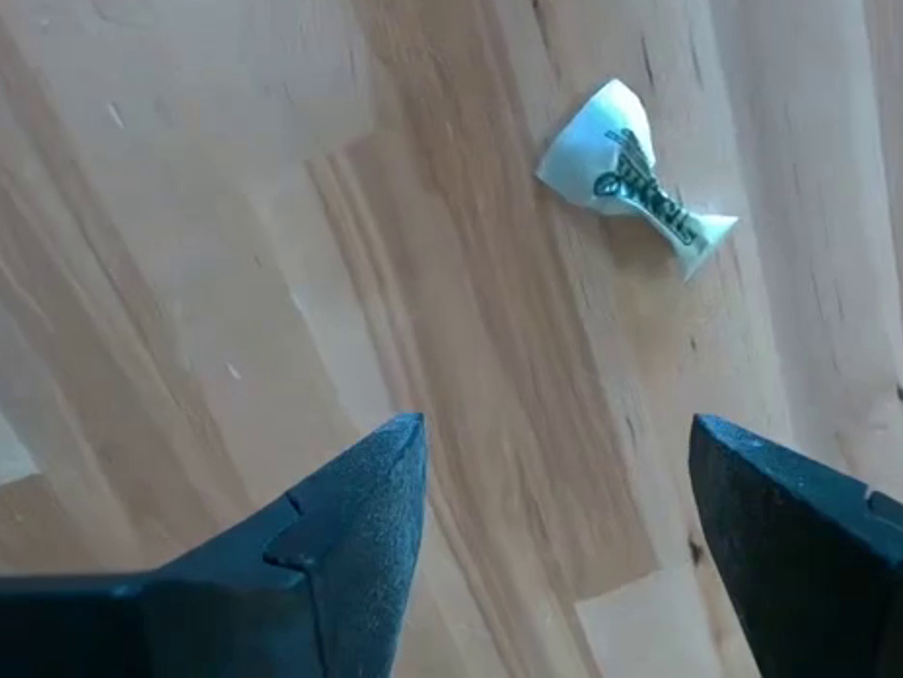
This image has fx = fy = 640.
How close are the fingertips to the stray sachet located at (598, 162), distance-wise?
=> I estimate 9.1 cm.
